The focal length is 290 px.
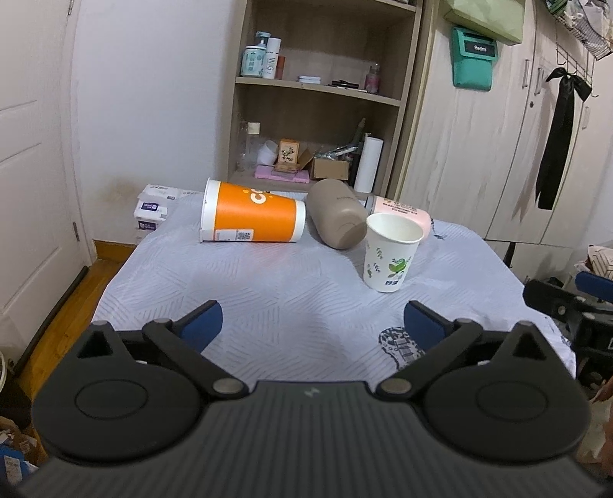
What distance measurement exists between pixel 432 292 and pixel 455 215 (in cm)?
59.7

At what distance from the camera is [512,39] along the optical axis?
18.34 inches

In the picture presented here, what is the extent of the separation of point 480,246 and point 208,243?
508 millimetres

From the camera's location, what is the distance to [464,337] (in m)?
0.079

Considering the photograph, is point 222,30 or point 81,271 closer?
point 222,30

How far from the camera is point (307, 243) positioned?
1.377 feet

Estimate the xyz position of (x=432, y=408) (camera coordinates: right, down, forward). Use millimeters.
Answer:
(26, 37, 49)

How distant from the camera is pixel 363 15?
738mm

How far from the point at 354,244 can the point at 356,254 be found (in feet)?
0.047

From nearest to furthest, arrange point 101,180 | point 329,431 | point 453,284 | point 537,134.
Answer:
point 329,431 < point 453,284 < point 537,134 < point 101,180

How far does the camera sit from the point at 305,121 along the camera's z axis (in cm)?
101.1

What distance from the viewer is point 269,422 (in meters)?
0.048

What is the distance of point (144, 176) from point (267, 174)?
672 millimetres

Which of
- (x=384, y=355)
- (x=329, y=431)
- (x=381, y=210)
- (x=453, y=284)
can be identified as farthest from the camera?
(x=381, y=210)

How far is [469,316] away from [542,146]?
0.852 meters

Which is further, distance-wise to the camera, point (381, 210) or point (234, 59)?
point (234, 59)

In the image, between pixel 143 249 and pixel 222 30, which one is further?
pixel 222 30

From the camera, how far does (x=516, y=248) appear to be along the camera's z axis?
94.5cm

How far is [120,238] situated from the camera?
1.283 meters

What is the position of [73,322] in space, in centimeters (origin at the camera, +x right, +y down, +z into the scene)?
(-109.6, 40.0, 93.8)

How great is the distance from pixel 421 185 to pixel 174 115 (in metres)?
0.999

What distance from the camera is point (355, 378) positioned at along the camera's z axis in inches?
8.88

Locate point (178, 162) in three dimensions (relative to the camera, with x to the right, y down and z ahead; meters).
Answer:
(-0.578, -0.324, 1.136)
